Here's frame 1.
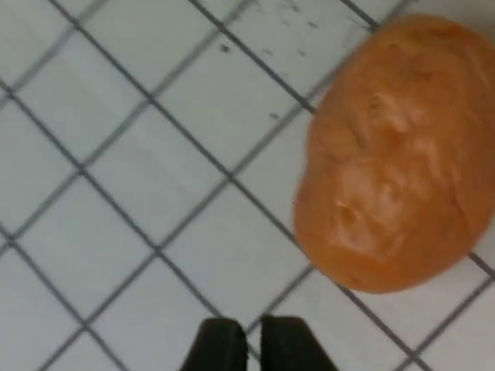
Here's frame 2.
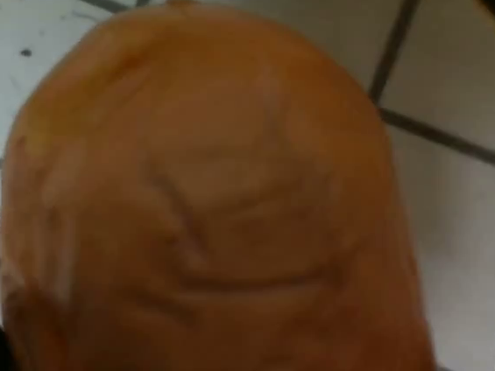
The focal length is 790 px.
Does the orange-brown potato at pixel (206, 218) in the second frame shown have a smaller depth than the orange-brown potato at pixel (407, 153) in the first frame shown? yes
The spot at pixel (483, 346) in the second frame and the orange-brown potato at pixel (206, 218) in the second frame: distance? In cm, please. ~7.5 cm
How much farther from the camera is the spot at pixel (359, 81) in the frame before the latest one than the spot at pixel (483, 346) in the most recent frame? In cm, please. 10.4 cm
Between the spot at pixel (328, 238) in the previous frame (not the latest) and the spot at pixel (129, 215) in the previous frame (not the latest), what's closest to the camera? the spot at pixel (328, 238) in the previous frame (not the latest)
